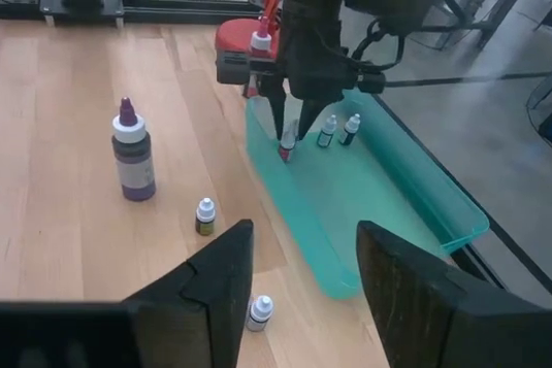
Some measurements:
If I'm facing the camera, should I look to my right or left of the small white-capped bottle seen at 261,307 to find the purple bottle seen at 131,139? Answer in JSON.
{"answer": "right"}

From the camera's view, the purple bottle seen at 131,139 is not on which side of the small white-capped bottle seen at 261,307: left or right? Answer in JSON.
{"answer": "right"}

If the teal tray seen at 374,180 were pushed to the left in the image, would it end up nearer the photo's centre? Answer in JSON.
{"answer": "yes"}

When the teal tray seen at 374,180 is dragged toward the photo's centre, which side of it trails, right or left? Answer in JSON.
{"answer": "right"}

